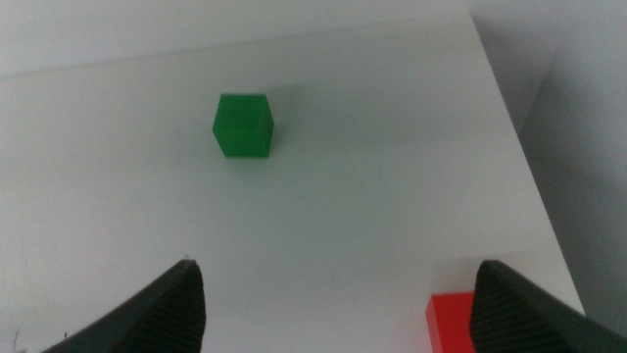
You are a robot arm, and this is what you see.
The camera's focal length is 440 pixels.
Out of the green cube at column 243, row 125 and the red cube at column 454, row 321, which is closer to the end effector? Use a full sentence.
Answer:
Of the two candidates, the green cube at column 243, row 125 and the red cube at column 454, row 321, the one nearest the TCP is the red cube.
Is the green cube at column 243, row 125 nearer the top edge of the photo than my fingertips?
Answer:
Yes.
